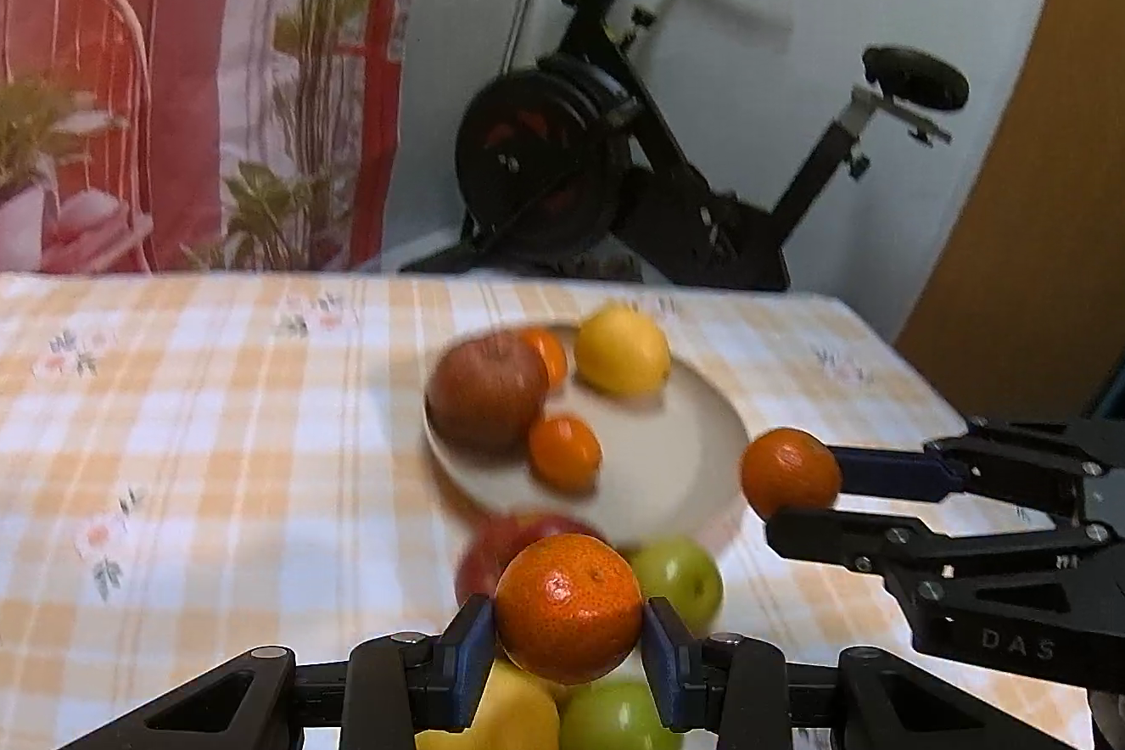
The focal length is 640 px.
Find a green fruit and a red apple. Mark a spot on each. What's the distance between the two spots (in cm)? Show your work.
Green fruit: pixel (674, 568), depth ≈ 27.3 cm
Red apple: pixel (504, 534), depth ≈ 25.2 cm
Difference in the image plane ≈ 7.4 cm
Depth difference = 27.3 - 25.2 = 2.1 cm
Total distance = √(difference in the image plane² + depth difference²) = √(7.4² + 2.1²) = 7.7 cm
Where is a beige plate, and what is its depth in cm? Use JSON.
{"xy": [669, 450], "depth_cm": 39.2}
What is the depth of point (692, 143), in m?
1.395
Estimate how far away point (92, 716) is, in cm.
19.6
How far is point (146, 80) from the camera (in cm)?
48.2
